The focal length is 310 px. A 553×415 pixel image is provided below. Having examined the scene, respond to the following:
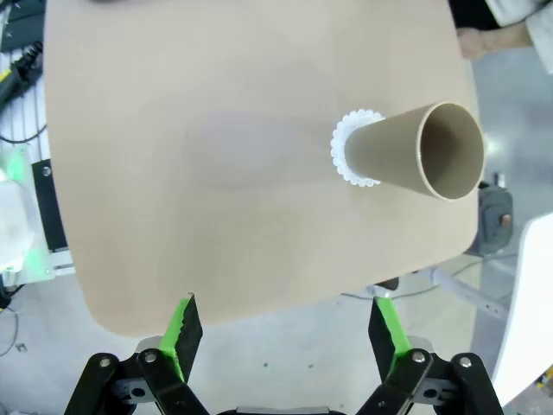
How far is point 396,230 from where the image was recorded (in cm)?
41.3

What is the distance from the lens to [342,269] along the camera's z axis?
0.406 meters

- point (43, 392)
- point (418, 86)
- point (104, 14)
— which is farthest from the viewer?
point (43, 392)

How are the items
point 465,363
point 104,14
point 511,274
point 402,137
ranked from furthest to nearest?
point 511,274
point 104,14
point 402,137
point 465,363

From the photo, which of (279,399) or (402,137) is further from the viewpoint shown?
(279,399)

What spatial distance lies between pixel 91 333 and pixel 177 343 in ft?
4.671

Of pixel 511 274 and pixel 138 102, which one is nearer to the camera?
pixel 138 102

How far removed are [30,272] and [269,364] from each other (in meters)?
1.199

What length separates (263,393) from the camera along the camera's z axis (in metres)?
1.408

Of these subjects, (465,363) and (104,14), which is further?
(104,14)

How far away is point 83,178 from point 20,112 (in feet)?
0.887

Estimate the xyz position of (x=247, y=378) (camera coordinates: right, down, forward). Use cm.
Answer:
(-14.4, 78.5, 137.2)

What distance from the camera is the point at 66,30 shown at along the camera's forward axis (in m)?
0.272

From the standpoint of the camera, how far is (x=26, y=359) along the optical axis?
1.107 metres

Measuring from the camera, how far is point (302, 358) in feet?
4.650

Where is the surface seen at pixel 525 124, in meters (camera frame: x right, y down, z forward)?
(1.549, -0.573, 1.449)

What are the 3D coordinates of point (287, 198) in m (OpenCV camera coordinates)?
(0.012, -0.021, 0.371)

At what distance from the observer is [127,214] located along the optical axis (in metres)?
0.334

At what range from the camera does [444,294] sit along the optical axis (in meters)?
1.593

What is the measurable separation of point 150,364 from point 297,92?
33.3cm

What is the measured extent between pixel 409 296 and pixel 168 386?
65.87 inches

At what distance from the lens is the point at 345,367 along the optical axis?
58.73 inches

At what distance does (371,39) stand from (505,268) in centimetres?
194.7
